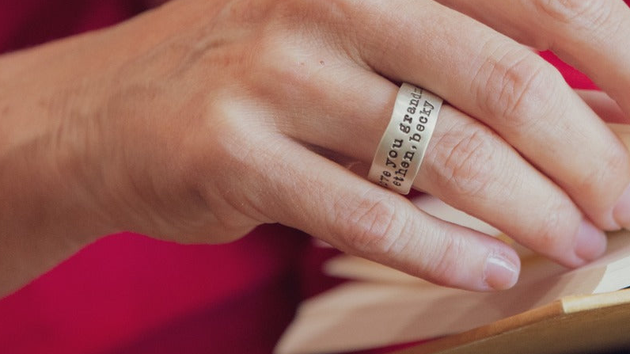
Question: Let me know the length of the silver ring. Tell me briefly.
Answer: around 2.0 cm

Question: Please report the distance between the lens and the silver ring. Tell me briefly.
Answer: Looks like 25.6 cm.

